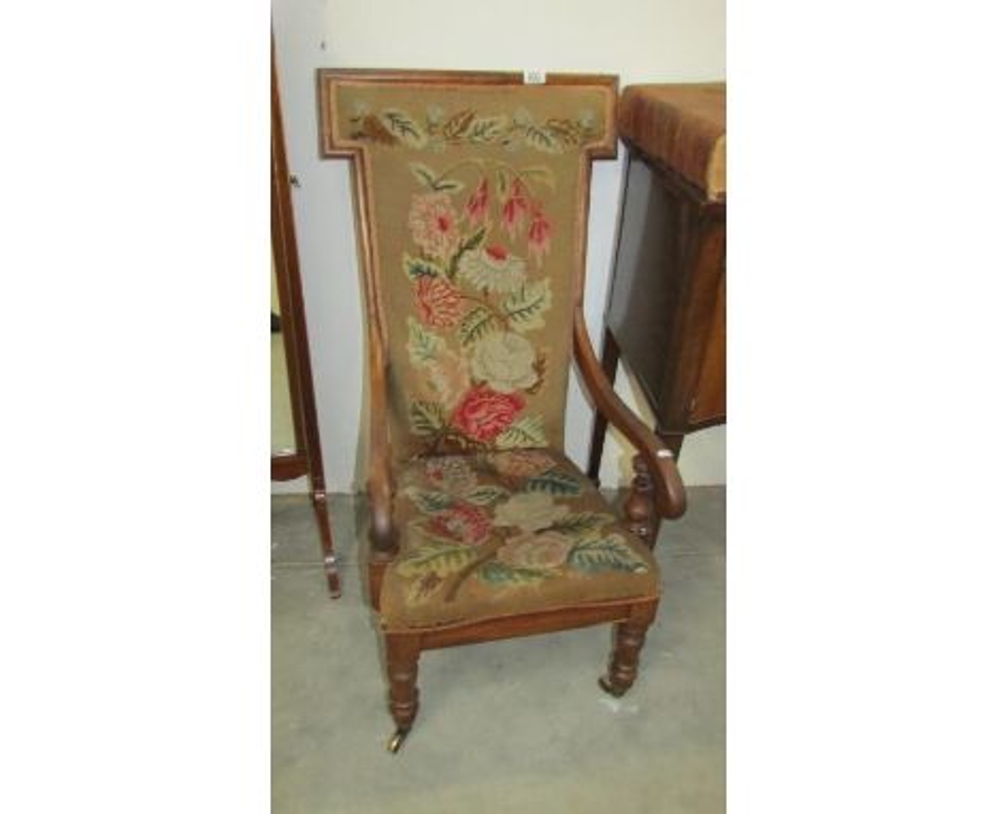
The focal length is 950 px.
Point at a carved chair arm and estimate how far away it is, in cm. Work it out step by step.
Position in the image: (629, 425)
Endpoints: (576, 307), (682, 512)
Span in pixels = √((682 − 576)² + (512 − 307)²) = 231 px
Actual span ≈ 41.0 cm
Distance from the camera = focal length × actual span ÷ span in pixels = 950 × 41.0 ÷ 231 = 168.6 cm
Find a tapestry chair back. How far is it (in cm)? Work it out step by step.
Position in the image: (469, 246)
Endpoints: (465, 75), (478, 450)
Span in pixels = √((478 − 465)² + (450 − 75)²) = 375 px
Actual span ≈ 72.9 cm
Distance from the camera = focal length × actual span ÷ span in pixels = 950 × 72.9 ÷ 375 = 184.7 cm
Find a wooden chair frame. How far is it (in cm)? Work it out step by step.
Position in the image: (650, 448)
Endpoints: (439, 71), (612, 691)
Span in pixels = √((612 − 439)² + (691 − 71)²) = 644 px
Actual span ≈ 113.6 cm
Distance from the camera = focal length × actual span ÷ span in pixels = 950 × 113.6 ÷ 644 = 167.6 cm
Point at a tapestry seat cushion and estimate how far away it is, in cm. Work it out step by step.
Position in the image: (505, 542)
Endpoints: (401, 542), (642, 542)
Span in pixels = 642 − 401 = 241 px
Actual span ≈ 42.3 cm
Distance from the camera = focal length × actual span ÷ span in pixels = 950 × 42.3 ÷ 241 = 166.7 cm
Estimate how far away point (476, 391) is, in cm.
192.3
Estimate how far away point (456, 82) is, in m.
1.798
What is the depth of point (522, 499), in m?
1.807
